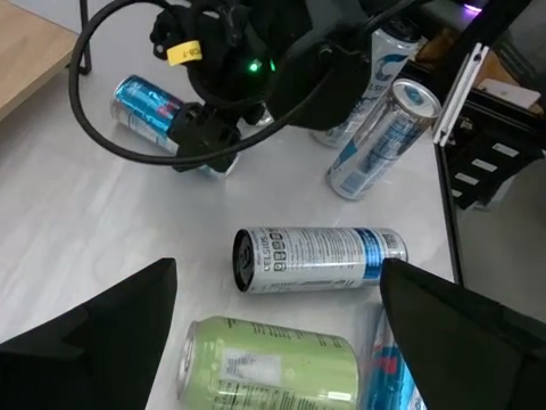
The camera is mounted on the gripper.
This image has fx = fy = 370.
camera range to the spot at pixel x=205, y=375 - 23.5 cm.
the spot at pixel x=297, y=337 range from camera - 26.7 cm.
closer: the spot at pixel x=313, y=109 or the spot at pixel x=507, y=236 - The spot at pixel x=313, y=109.
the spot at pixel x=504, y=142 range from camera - 69.6 cm.
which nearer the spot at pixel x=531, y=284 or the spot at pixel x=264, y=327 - The spot at pixel x=264, y=327.
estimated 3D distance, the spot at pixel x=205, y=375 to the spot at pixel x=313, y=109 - 18.8 cm.
